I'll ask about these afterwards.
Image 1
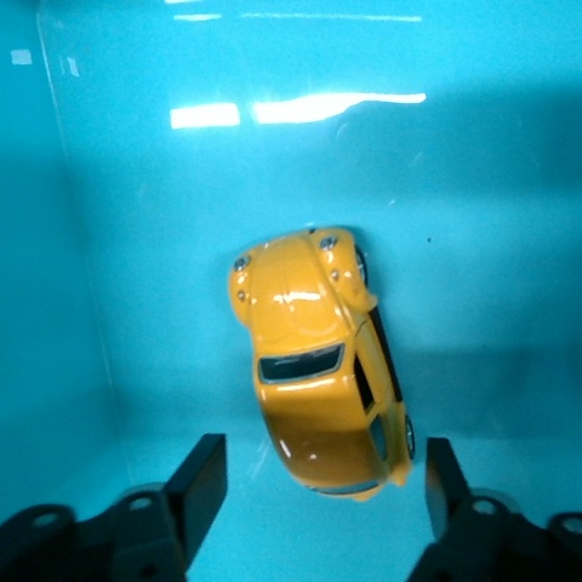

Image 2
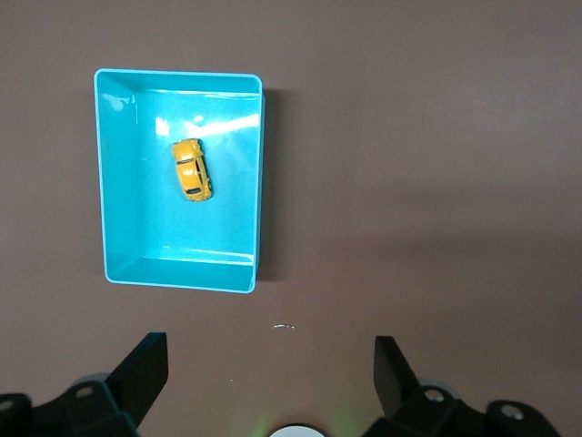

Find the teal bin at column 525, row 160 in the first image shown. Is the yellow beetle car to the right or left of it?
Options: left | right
left
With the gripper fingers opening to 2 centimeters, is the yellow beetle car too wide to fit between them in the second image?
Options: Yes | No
Yes
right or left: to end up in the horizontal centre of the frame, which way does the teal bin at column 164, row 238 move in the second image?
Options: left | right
right
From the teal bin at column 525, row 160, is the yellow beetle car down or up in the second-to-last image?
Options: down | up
down
